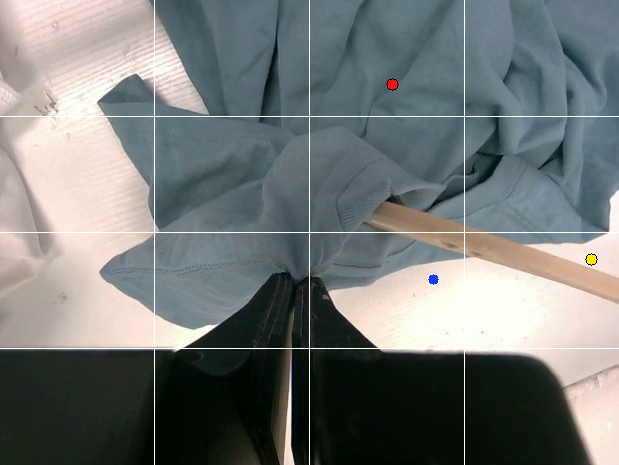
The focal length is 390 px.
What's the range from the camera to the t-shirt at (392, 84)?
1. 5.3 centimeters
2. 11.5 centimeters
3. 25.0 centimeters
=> 3.
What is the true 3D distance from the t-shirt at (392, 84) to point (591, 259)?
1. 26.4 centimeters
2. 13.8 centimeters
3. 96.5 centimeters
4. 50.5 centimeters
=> 1.
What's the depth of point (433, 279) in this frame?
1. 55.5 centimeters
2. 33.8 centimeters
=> 2.
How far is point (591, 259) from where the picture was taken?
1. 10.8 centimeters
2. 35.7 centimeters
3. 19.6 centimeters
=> 2.
